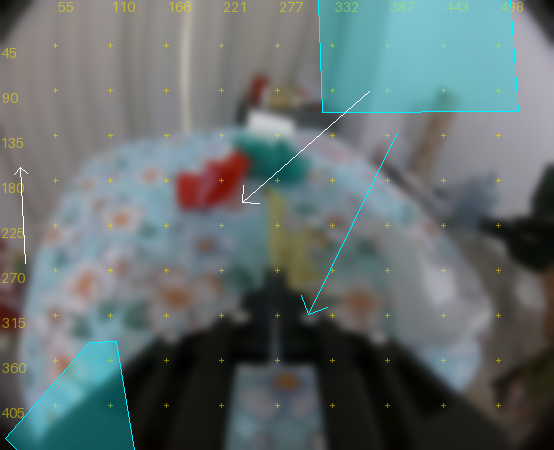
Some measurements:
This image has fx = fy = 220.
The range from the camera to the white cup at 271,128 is 36.3 cm.
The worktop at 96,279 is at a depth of 15.6 cm.
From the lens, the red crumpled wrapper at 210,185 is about 25.4 cm away.
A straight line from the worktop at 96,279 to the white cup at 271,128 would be 34.9 cm long.
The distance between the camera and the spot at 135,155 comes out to 34.2 cm.
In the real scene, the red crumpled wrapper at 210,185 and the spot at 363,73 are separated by 133.2 cm, point to point.
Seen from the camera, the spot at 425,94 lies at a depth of 117.6 cm.
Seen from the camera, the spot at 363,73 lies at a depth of 104.1 cm.
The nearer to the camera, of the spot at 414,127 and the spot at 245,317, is the spot at 245,317.
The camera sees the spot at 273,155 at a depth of 29.7 cm.
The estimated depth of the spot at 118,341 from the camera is 12.4 cm.
